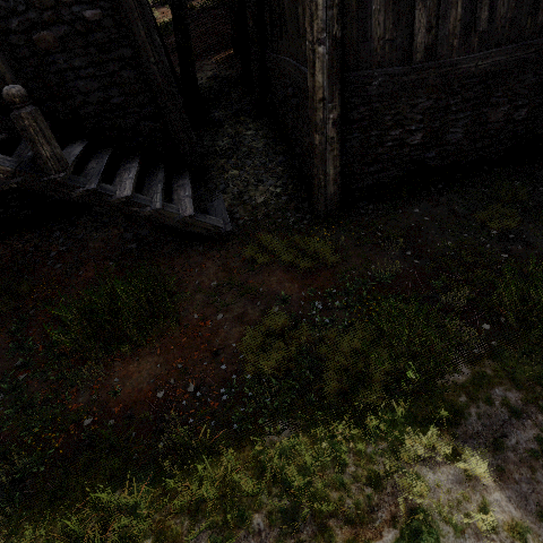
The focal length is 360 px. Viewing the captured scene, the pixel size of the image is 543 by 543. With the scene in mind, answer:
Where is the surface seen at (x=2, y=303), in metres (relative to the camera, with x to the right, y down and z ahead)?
(-4.45, 0.48, 6.57)

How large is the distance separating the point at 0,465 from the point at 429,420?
190 inches

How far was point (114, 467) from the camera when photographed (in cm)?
438

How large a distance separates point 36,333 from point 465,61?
28.8ft

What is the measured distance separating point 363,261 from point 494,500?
12.0 ft

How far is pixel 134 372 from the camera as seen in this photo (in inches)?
213

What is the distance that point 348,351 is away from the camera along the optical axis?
4626 millimetres

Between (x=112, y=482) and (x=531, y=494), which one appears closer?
(x=531, y=494)

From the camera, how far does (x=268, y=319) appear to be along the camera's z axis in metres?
5.34

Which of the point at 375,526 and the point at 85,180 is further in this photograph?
the point at 85,180

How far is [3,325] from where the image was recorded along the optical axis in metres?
6.61

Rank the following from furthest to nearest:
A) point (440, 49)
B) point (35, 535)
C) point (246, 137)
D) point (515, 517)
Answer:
point (246, 137), point (440, 49), point (35, 535), point (515, 517)

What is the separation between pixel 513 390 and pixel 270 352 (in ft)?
9.55

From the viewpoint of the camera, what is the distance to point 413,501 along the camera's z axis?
11.4 ft

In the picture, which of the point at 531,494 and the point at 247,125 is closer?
the point at 531,494

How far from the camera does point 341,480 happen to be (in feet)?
12.4

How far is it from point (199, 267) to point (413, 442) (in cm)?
454

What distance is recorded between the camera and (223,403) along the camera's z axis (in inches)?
189

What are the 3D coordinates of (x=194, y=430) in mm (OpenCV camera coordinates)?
(-881, 1833, 4572)

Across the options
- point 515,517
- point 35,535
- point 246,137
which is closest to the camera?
point 515,517

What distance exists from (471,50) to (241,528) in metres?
7.86

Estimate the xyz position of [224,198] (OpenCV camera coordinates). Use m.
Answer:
(-1.02, -1.68, 8.13)

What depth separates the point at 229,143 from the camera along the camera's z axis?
31.7 ft
